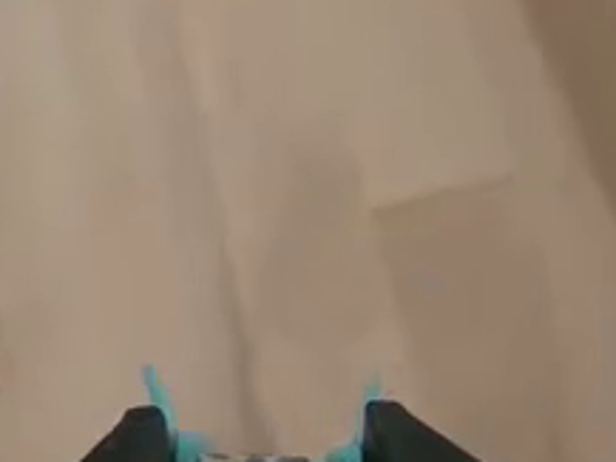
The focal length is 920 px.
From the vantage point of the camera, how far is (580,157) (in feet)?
0.99

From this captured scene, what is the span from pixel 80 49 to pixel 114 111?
0.03m

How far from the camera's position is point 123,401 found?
0.28 m

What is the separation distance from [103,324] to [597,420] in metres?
0.15

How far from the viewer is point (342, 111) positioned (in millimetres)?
311

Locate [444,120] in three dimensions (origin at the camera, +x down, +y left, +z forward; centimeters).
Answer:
(-3.5, -4.2, 30.8)

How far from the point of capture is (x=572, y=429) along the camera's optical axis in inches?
10.79

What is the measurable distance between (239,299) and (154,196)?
0.05 m

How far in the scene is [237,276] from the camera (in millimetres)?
295

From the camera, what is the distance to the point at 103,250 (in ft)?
0.98

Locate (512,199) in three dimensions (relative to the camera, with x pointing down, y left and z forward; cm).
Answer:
(-0.9, -6.2, 29.8)

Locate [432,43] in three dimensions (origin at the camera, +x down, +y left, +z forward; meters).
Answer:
(-0.061, -0.040, 0.317)

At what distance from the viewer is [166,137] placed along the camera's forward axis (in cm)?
31.2

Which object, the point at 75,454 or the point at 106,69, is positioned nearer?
the point at 75,454

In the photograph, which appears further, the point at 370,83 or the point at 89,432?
the point at 370,83

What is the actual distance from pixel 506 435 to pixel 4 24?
224 mm

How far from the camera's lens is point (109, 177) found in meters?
0.31

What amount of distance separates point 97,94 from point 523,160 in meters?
0.14

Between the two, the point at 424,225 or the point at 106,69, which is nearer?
the point at 424,225

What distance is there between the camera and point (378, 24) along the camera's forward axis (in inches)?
12.62
